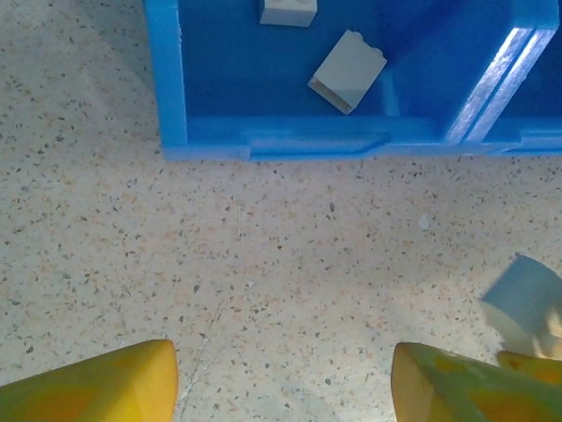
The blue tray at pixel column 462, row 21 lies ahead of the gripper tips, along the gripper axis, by 148 mm.
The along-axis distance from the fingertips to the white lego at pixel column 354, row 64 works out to 200 mm.
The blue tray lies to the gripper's right.
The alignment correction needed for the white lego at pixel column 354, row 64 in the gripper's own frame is 41 mm right and 35 mm up.
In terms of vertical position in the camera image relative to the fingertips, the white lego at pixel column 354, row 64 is further up.
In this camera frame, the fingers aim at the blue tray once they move up.
